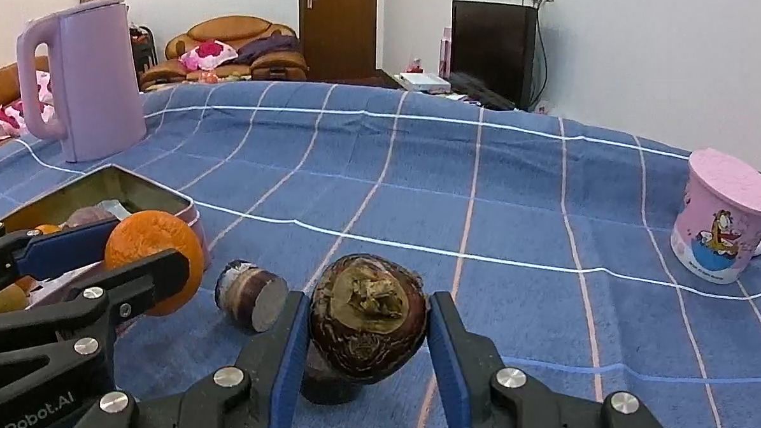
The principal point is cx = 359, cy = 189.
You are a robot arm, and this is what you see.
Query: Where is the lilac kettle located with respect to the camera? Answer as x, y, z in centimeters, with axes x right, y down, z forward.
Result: (-35.6, -15.4, 40.5)
